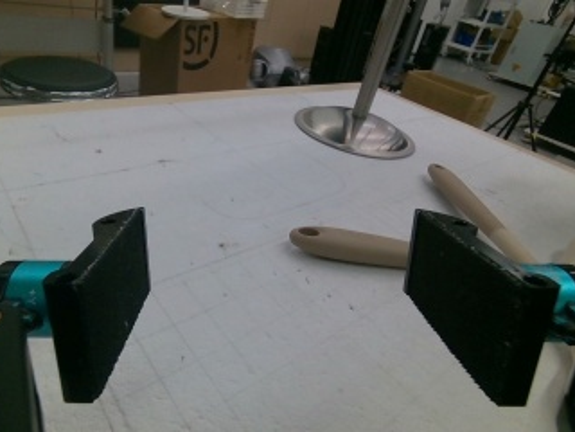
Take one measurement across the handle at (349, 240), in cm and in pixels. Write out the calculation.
True size ≈ 1.9 cm
Opposite edges: (346, 259), (351, 231)
Size in pixels = √((351 - 346)² + (259 - 231)²) = 28 px
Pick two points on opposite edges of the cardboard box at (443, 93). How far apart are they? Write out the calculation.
True size ≈ 42.9 cm
Opposite edges: (407, 79), (487, 111)
Size in pixels = √((487 - 407)² + (111 - 79)²) = 86 px
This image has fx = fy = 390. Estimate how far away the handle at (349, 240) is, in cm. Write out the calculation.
Depth = focal length · true size / size in pixels = 390 · 1.9 / 28 = 26.5 cm
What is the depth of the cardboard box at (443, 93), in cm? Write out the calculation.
Depth = focal length · true size / size in pixels = 390 · 42.9 / 86 = 194.5 cm
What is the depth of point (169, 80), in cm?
178.5
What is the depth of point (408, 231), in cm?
31.2
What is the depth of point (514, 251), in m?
0.290
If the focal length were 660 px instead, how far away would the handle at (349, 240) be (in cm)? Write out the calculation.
Depth = focal length · true size / size in pixels = 660 · 1.9 / 28 = 44.8 cm
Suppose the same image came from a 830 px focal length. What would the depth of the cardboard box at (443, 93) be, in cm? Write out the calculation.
Depth = focal length · true size / size in pixels = 830 · 42.9 / 86 = 414.0 cm
